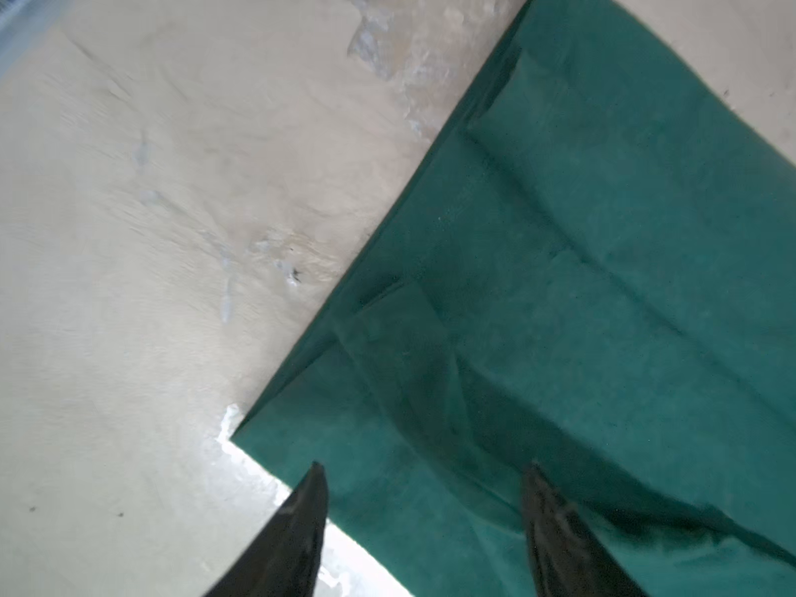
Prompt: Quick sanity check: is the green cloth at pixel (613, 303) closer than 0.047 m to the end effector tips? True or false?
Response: false

